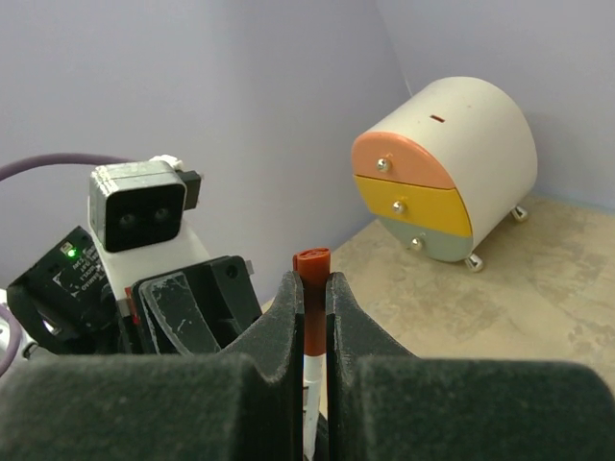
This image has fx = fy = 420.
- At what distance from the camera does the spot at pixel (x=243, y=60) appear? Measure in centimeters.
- 74.4 cm
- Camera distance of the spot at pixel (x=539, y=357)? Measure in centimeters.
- 48.1 cm
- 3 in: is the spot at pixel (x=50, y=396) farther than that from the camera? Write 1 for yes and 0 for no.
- 0
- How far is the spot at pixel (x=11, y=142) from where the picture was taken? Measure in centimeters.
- 64.3 cm
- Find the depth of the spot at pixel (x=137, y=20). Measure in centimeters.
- 66.4 cm
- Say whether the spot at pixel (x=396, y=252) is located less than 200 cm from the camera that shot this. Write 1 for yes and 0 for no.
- 1
